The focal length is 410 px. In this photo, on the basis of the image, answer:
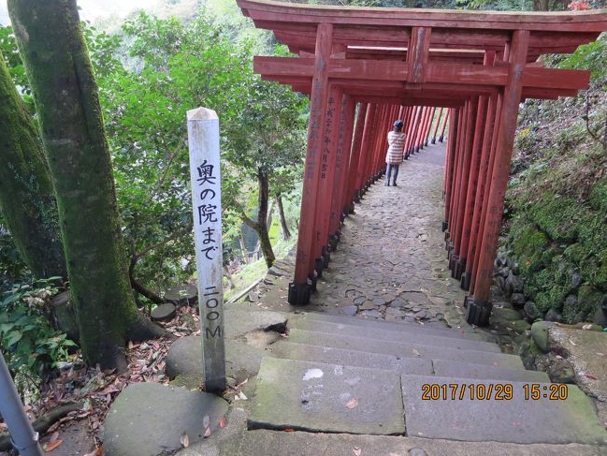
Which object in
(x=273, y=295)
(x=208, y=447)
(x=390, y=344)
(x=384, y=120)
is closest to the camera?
(x=208, y=447)

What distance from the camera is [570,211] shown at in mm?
5129

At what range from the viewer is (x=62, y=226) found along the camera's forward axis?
3.36 meters

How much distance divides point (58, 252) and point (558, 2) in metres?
13.5

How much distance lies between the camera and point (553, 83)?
14.0 feet

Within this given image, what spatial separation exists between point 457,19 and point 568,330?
3.09 meters

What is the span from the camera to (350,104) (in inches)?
269

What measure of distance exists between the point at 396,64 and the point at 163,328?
12.5ft

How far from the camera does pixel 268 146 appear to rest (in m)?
9.47

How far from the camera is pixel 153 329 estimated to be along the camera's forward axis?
4166 millimetres

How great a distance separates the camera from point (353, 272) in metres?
6.88

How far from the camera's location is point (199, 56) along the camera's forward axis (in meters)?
8.48

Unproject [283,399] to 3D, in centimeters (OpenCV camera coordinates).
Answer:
(-12, 105, 253)

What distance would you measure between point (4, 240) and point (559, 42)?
629cm

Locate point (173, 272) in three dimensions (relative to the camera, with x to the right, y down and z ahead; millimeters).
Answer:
(-2324, 786, 7357)

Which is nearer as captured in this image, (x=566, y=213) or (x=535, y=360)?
(x=535, y=360)

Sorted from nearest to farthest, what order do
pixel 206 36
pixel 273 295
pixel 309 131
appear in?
pixel 309 131
pixel 273 295
pixel 206 36

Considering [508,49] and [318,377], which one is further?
[508,49]

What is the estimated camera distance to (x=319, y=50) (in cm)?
444

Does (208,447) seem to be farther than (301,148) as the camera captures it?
No

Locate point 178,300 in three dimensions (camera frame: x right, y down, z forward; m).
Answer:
(-1.59, 0.91, 5.21)

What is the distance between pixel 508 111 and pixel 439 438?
3.51 metres

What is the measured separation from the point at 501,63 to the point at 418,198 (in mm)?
7424
